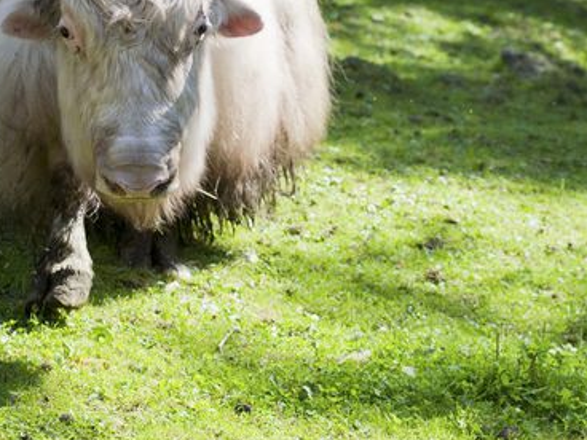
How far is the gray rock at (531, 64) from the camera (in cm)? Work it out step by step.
Endpoints: (500, 60), (556, 68)
Real span ≈ 35.0 cm
Apparent span = √((556 - 500)² + (68 - 60)²) = 57 px
Focal length ≈ 1610 px
Distance = focal length · real span / apparent span = 1610 · 35.0 / 57 = 988.6 cm
